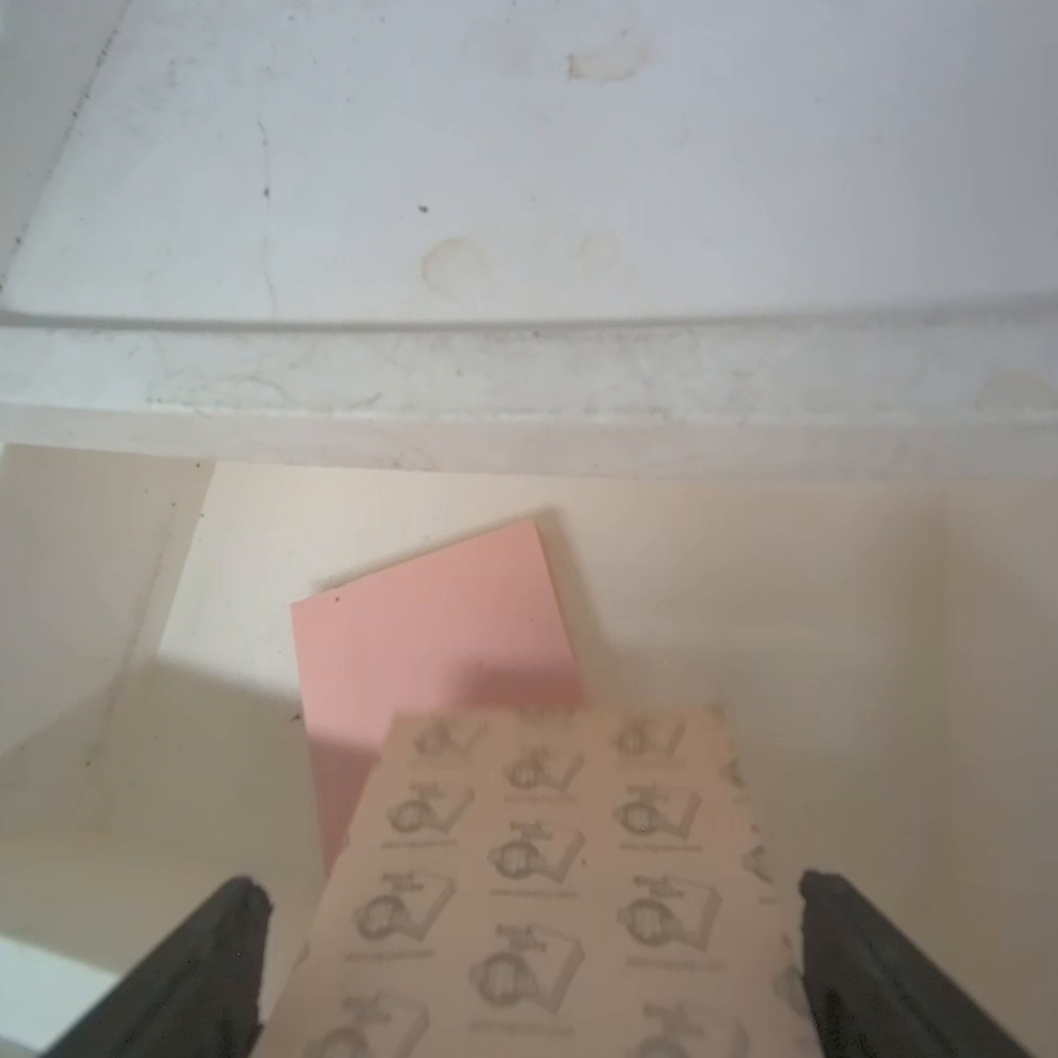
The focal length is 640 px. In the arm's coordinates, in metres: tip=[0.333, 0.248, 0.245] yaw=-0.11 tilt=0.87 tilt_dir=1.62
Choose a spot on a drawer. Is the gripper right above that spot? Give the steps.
Drawer: at (527, 395)
Where the gripper would land: (541, 879)
Gap right in the picture ≈ 0.001 m
Gap up in the picture ≈ 0.066 m
Picture right, in the arm's axes = (cos(yaw), sin(yaw)) = (cos(-0.11), sin(-0.11)) = (0.994, -0.110)
Picture up, in the arm's axes = (-sin(yaw), cos(yaw)) = (0.110, 0.994)
Move = gap right * picture right + gap up * picture up = 0.001 * (0.994, -0.110) + 0.066 * (0.110, 0.994) = (0.008, 0.065) m
New position = tip + move = (0.333, 0.248) + (0.008, 0.065) = (0.341, 0.313) m
Distance to move = sqrt(0.008^2 + 0.065^2) = 0.065 m
Lined up (within 0.02 m)? 0.065 >= 0.02, so no
